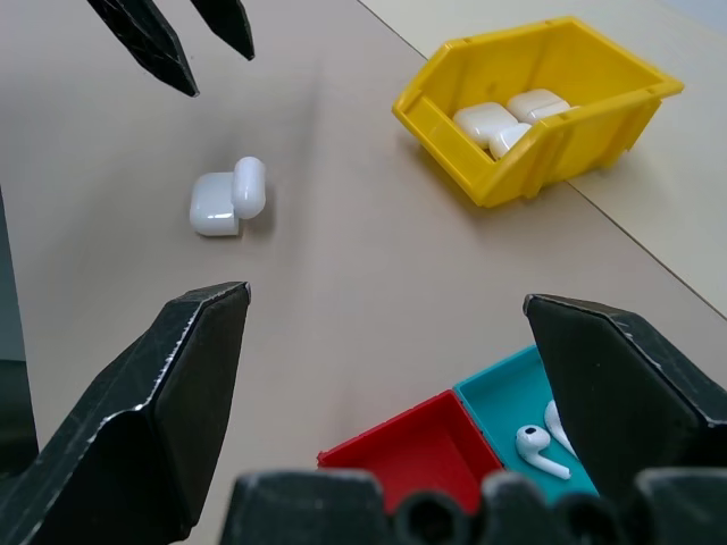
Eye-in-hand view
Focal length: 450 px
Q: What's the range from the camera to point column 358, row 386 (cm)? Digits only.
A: 23.5
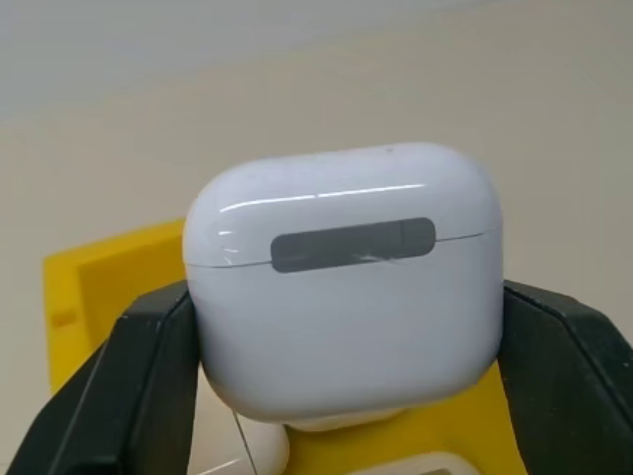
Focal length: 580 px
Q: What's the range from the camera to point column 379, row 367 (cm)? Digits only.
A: 8.8
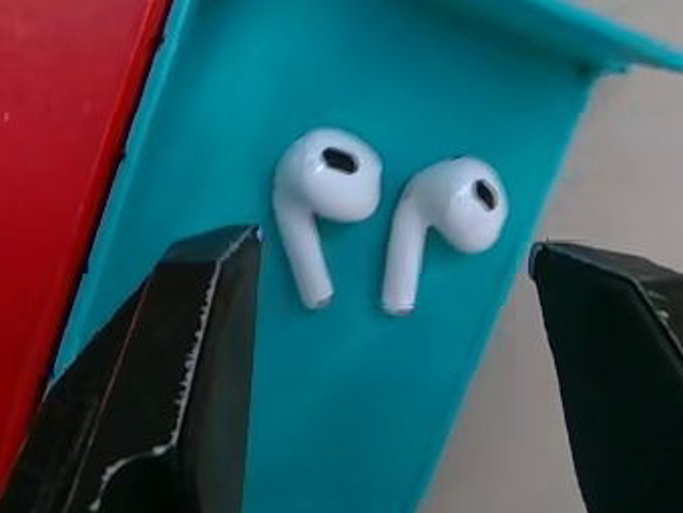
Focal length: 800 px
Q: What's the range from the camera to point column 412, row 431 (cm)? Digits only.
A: 15.3
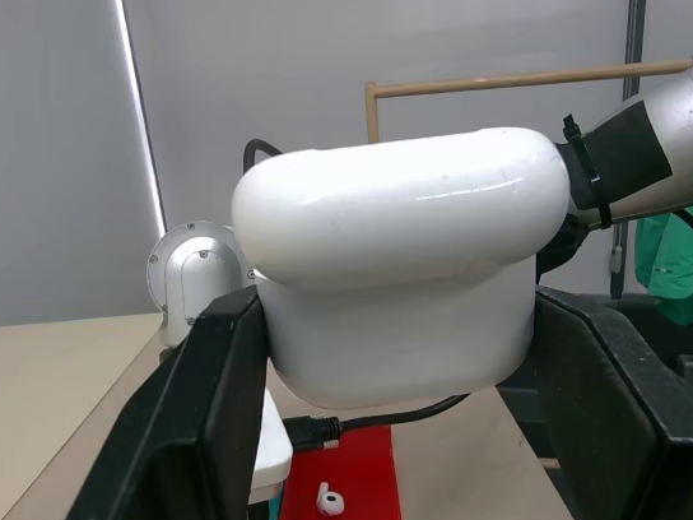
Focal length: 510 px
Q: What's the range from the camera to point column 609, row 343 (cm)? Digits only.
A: 7.0
